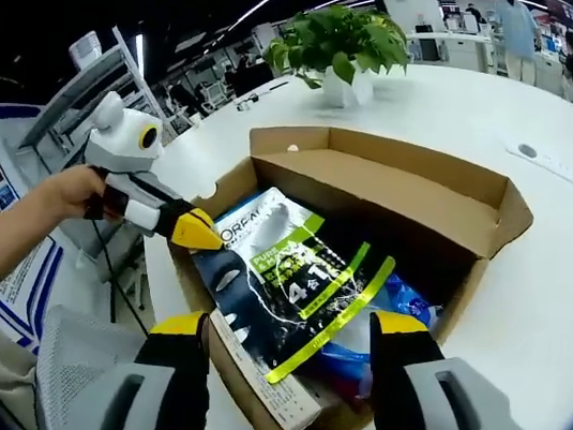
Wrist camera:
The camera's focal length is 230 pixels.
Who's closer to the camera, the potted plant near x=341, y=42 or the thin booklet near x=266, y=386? the thin booklet
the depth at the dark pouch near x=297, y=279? ~6.4 in
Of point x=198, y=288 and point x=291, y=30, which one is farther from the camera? point x=291, y=30
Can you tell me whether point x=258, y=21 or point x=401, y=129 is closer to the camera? point x=401, y=129
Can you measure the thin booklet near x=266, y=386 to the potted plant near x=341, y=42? ~22.9 in
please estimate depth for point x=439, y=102 ~15.9 in
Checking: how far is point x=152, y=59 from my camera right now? ~153.0 in
